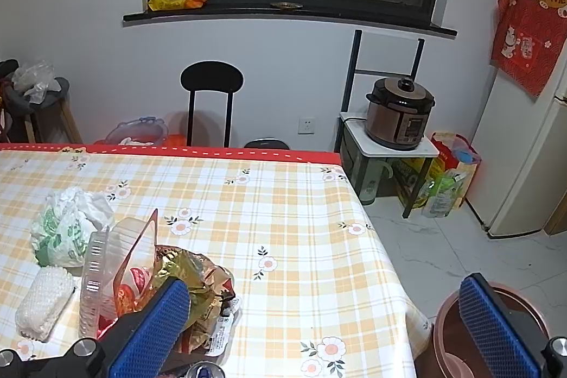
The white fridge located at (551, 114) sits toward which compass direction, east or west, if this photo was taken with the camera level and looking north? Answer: east
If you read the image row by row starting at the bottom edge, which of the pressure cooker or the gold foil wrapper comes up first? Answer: the gold foil wrapper
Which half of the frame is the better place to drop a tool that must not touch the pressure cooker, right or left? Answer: left
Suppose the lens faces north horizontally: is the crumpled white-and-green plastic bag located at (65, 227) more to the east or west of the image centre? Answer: west
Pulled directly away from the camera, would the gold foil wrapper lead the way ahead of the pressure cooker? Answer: no
